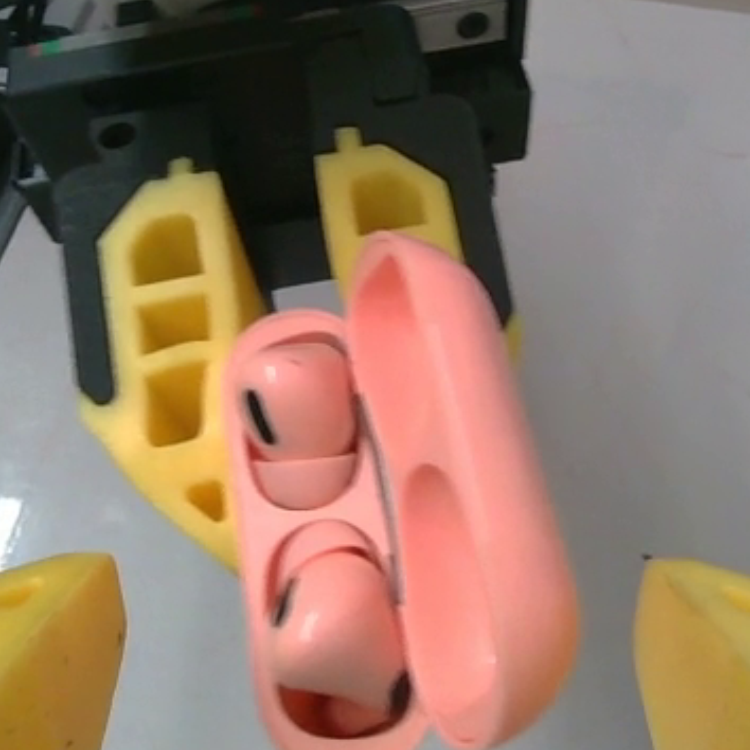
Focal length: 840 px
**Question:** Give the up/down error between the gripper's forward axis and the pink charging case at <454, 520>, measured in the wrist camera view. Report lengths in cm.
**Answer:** 0.9 up

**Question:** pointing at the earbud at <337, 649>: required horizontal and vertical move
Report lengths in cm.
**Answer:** 0.5 to the left, 0.0 down

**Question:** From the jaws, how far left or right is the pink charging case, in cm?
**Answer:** 0.8 to the right

